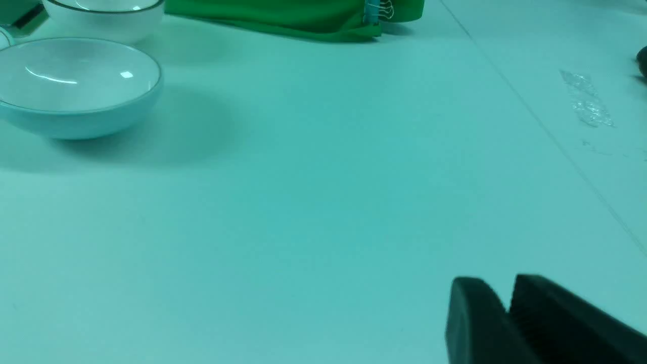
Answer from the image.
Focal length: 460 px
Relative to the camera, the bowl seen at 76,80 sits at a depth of 42 cm.
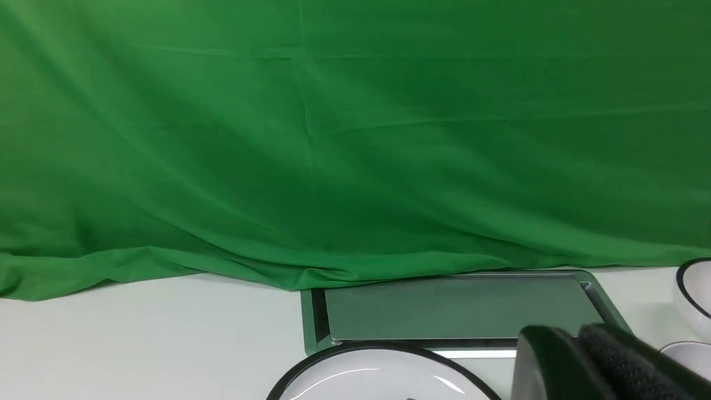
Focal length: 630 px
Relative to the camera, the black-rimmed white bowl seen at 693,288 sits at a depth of 58 cm.
